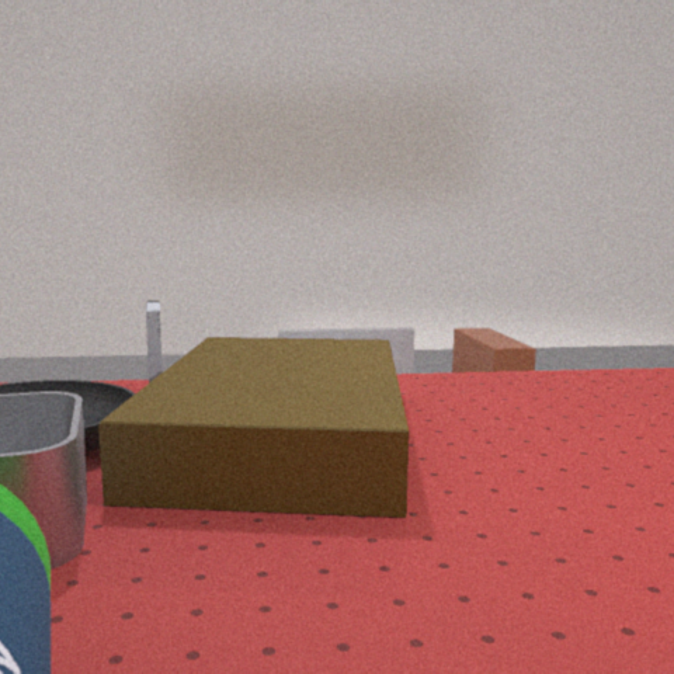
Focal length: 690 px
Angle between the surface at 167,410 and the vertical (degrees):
90
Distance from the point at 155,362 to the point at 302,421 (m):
0.167
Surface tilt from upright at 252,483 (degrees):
0
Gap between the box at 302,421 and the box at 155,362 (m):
0.015
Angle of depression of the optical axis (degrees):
10
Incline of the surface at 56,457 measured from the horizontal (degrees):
90
